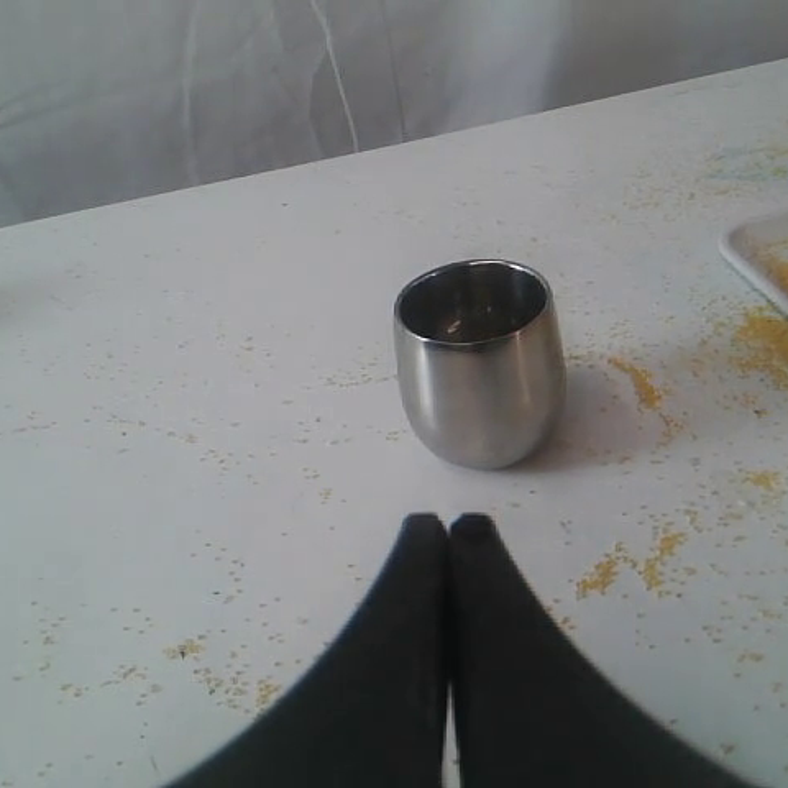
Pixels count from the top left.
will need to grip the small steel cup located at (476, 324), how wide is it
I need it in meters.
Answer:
About 0.068 m.
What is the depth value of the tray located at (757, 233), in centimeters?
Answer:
About 49.2 cm.
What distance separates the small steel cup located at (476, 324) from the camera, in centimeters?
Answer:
About 36.7 cm.
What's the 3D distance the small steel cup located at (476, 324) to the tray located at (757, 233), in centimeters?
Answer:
About 22.4 cm.
